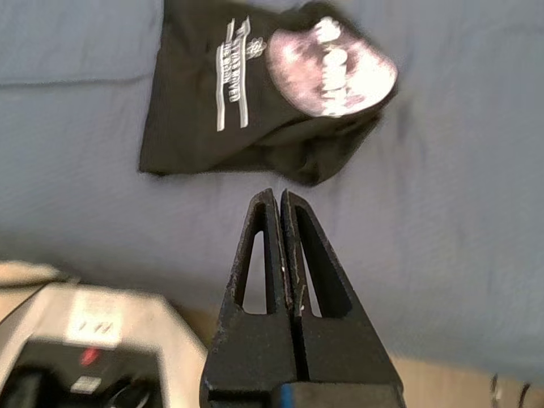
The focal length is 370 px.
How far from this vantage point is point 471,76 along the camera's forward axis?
44.1cm

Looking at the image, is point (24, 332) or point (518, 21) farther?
point (24, 332)

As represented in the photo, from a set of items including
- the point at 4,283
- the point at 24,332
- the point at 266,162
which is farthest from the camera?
the point at 4,283

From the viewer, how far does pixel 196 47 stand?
421mm

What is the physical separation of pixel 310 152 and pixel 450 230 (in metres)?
0.17

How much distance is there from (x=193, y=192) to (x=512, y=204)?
1.127 feet

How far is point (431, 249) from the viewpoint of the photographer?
39.0 cm

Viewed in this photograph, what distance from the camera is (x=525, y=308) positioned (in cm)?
39.3

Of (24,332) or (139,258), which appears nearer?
(139,258)

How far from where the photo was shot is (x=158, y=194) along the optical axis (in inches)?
15.94

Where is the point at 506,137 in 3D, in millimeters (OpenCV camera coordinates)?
(258, -74, 419)

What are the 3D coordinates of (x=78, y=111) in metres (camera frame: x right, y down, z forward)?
(-0.238, -0.114, 0.427)

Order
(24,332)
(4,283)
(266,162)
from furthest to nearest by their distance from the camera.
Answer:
(4,283)
(24,332)
(266,162)

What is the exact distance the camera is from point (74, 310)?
672 mm

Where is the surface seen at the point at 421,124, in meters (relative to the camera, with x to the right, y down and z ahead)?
(0.168, -0.089, 0.424)

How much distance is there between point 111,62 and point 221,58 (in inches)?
6.34

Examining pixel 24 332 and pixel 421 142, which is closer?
pixel 421 142

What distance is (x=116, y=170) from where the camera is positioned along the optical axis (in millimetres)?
410

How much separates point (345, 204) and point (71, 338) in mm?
603

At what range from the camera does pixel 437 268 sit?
1.281 feet

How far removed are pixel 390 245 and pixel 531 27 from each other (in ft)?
1.07

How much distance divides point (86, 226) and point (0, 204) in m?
0.10

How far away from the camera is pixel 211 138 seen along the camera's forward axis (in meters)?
0.38
